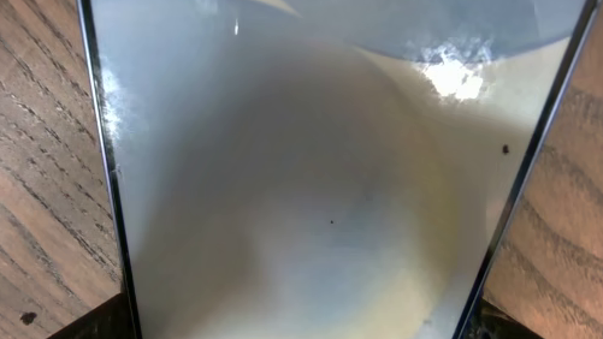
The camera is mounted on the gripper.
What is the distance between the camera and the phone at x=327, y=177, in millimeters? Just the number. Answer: 73
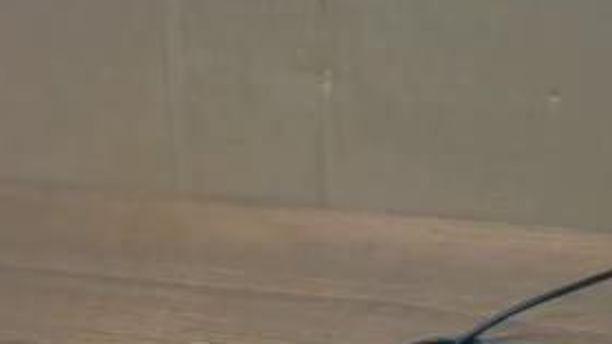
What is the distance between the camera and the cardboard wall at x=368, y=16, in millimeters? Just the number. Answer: 605
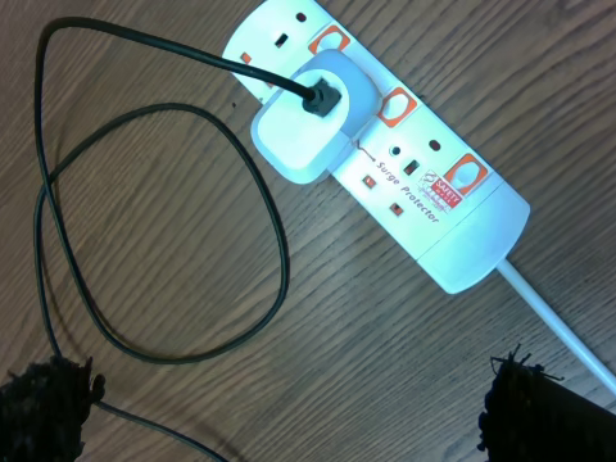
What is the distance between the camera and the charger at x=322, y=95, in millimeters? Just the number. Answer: 204
